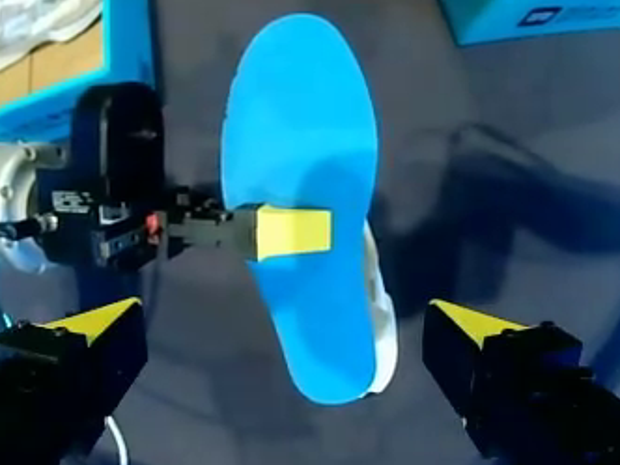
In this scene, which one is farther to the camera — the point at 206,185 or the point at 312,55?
the point at 206,185

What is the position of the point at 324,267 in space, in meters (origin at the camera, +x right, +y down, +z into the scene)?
(0.008, 0.020, 0.222)

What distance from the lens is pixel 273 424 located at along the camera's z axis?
48.0 cm

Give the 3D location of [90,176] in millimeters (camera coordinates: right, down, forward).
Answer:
(-120, -27, 190)

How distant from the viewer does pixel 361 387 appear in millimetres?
269

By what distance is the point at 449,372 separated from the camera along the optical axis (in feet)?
0.337

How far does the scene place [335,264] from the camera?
221 millimetres

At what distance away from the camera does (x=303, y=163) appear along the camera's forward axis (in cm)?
21.2

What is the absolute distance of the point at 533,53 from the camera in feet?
1.509

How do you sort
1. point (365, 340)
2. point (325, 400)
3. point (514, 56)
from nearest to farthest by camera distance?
1. point (365, 340)
2. point (325, 400)
3. point (514, 56)

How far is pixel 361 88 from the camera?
8.20 inches

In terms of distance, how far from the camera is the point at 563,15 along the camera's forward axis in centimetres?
38.9

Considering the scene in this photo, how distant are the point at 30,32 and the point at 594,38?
87.7cm

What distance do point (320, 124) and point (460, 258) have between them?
33.3 centimetres

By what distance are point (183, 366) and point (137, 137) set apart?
1.191 ft

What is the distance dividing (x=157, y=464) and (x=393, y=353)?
382 millimetres

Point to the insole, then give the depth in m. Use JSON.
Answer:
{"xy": [303, 170], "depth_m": 0.213}

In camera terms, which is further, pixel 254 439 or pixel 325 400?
pixel 254 439
